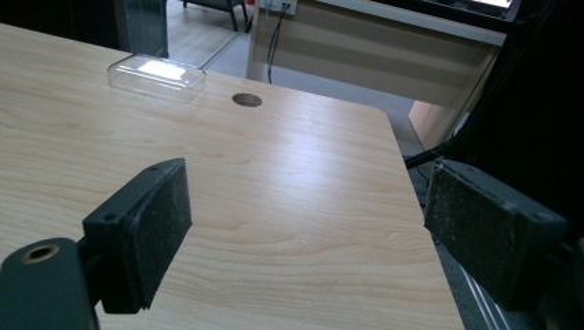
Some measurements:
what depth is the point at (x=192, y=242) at Approx. 10.1 inches.
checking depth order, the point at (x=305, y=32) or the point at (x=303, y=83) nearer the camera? The point at (x=305, y=32).
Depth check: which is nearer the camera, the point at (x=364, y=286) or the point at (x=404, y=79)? The point at (x=364, y=286).
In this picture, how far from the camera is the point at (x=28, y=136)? Approx. 12.9 inches.
